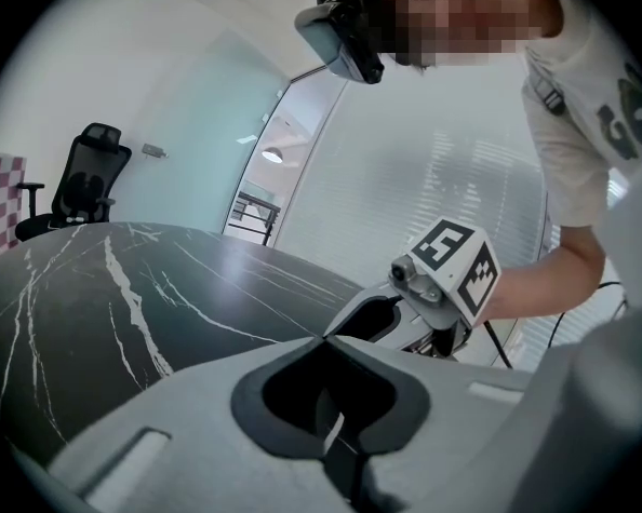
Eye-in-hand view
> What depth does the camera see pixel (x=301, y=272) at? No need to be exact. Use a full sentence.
Along the camera's viewing axis, pixel (x=301, y=272) is 46 cm out.
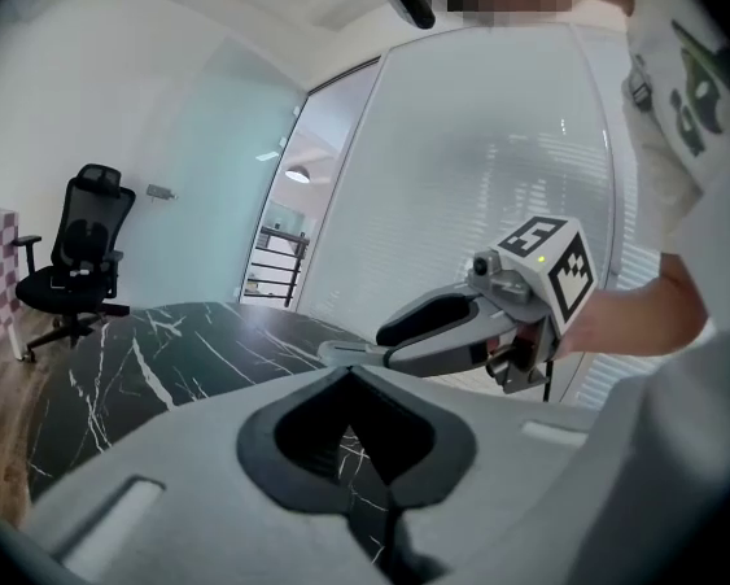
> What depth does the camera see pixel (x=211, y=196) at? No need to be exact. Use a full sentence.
Along the camera's viewing axis, pixel (x=211, y=196) is 115 cm out.
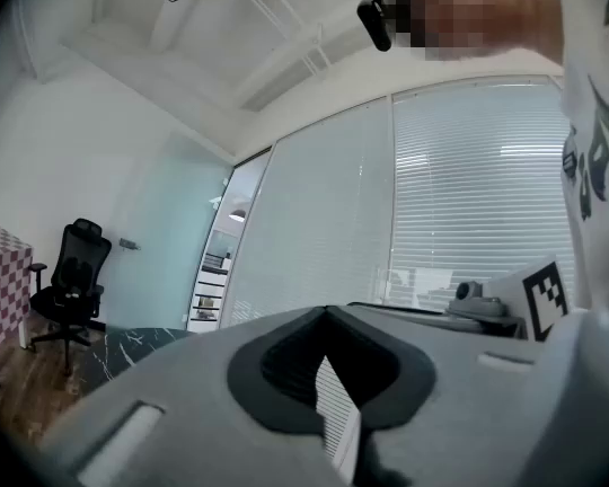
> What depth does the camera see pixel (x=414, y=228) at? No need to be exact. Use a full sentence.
Along the camera's viewing axis, pixel (x=414, y=228) is 59 cm out.
